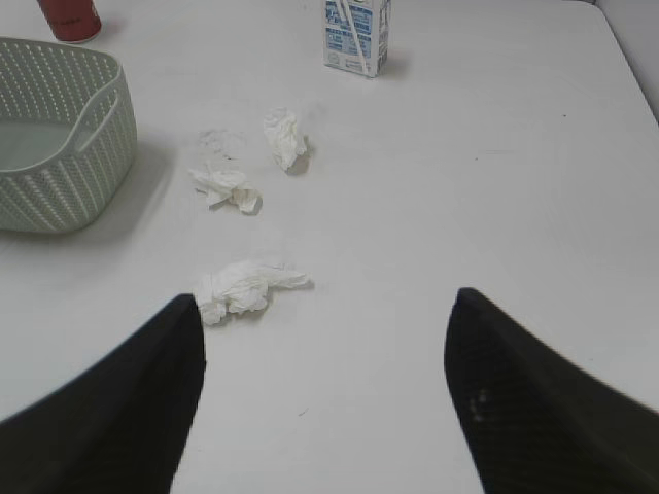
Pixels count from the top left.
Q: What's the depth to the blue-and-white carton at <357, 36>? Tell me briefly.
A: Around 50.7 centimetres.
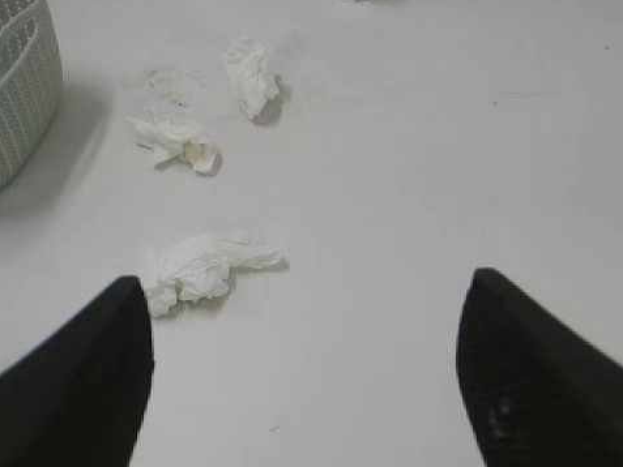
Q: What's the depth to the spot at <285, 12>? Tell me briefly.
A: Around 51.7 centimetres.
